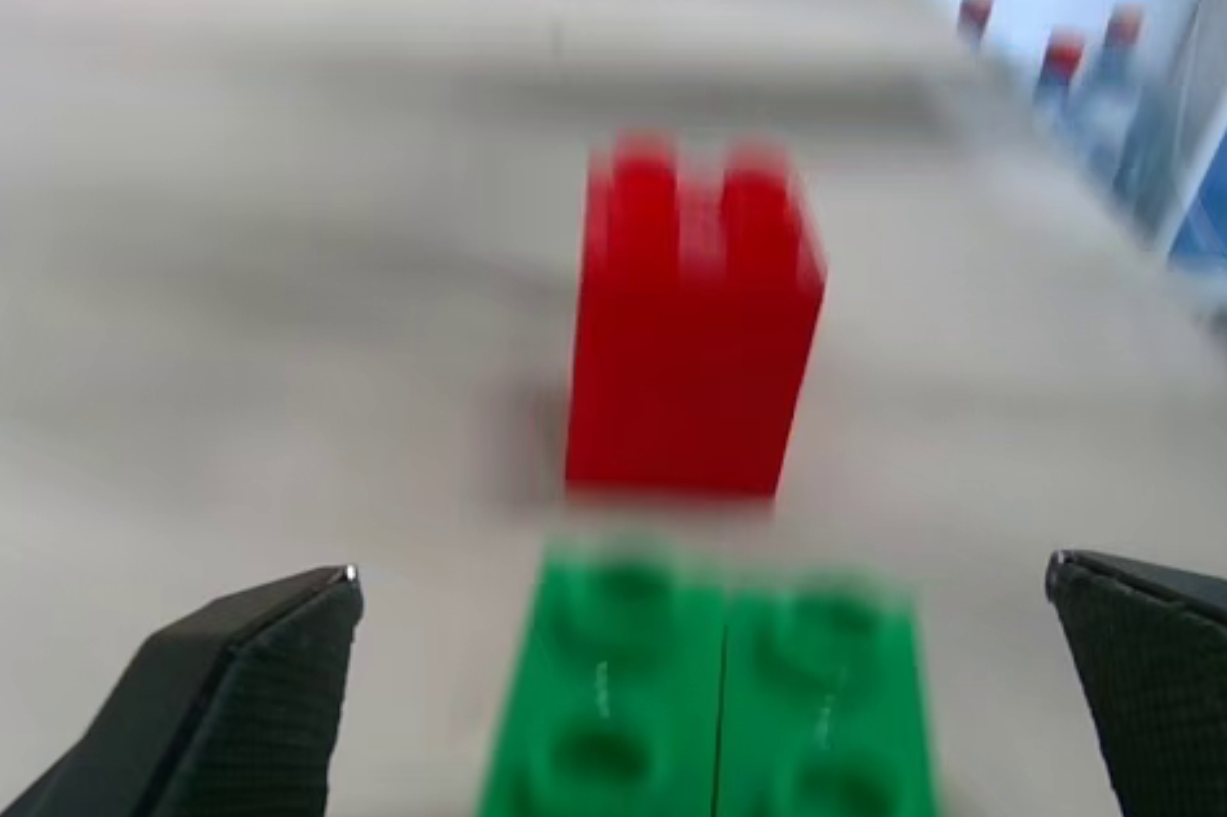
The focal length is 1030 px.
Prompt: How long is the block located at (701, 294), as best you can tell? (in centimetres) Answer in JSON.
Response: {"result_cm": 5}

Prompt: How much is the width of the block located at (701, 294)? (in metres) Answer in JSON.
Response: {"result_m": 0.03}

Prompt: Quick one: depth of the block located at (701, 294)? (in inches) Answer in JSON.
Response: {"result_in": 5}

